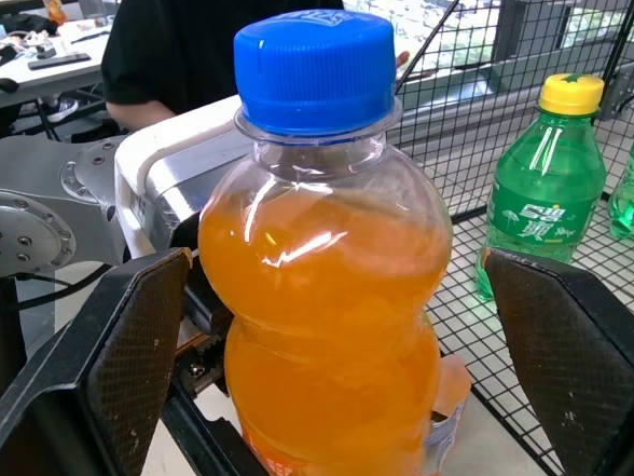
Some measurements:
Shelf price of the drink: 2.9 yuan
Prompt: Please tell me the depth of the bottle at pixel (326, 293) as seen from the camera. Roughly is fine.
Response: Looks like 3in.

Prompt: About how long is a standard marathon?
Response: About 42.2 kilometres

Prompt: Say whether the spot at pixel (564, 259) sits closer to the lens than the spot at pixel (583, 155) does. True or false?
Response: False.

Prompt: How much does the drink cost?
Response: 2.9 yuan

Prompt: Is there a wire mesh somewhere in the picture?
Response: Yes, there is a black wire mesh on the right side.

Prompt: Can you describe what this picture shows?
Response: A bottle of orange drink with a blue cap sits between two dark gripper fingers, with a green bottle with a yellow cap, wire mesh and a person in dark clothing behind it.

